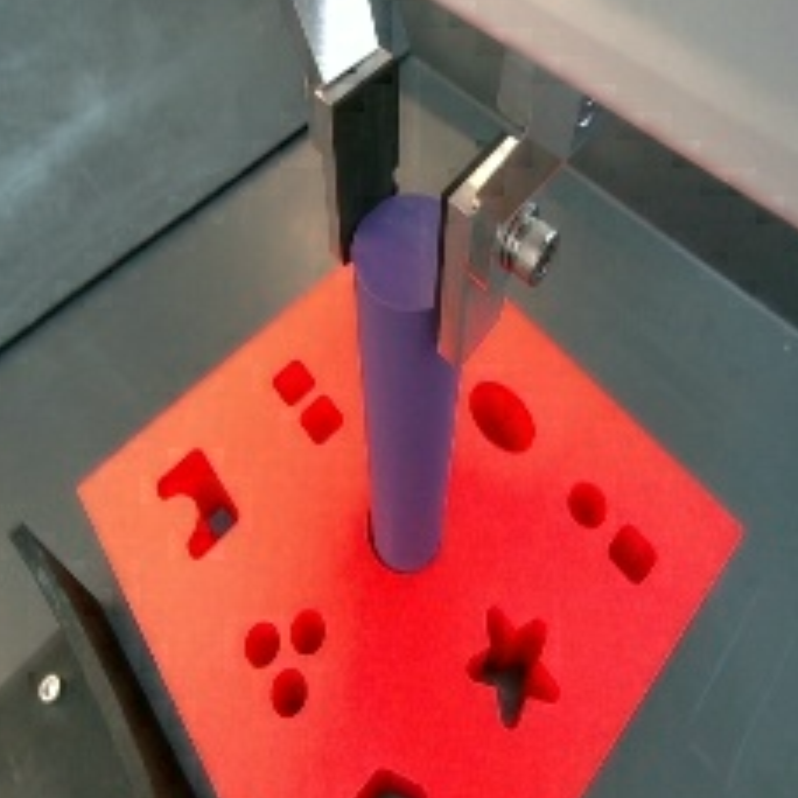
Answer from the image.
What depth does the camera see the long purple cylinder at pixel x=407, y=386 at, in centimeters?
Roughly 15.3 cm from the viewpoint.
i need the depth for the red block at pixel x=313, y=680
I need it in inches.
Looks like 8.8 in.
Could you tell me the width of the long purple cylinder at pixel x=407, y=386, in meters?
The long purple cylinder at pixel x=407, y=386: about 0.026 m.
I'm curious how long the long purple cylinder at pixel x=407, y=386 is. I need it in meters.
It's about 0.128 m long.
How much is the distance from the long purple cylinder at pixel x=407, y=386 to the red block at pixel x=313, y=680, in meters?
0.119 m
